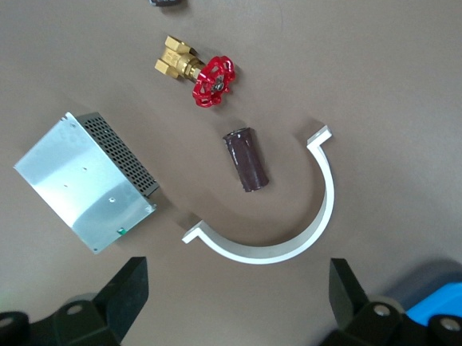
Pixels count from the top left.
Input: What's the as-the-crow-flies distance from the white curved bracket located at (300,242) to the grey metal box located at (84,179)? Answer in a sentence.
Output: From the white curved bracket located at (300,242) to the grey metal box located at (84,179) it is 0.238 m.
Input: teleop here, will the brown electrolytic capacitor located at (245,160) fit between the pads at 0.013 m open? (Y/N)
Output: N
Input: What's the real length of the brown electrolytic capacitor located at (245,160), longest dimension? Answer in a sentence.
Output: End to end, the brown electrolytic capacitor located at (245,160) spans about 0.062 m.
